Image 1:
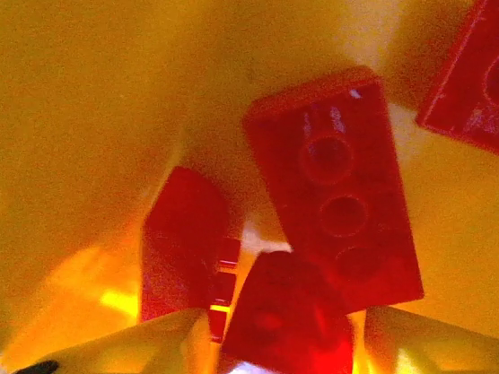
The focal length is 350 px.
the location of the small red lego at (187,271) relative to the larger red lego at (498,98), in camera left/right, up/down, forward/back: 7 cm left, 4 cm down and 1 cm forward
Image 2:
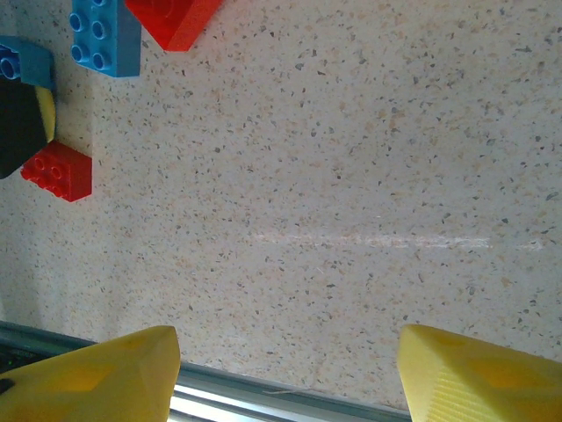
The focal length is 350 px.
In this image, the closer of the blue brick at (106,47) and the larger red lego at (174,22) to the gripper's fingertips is the larger red lego.
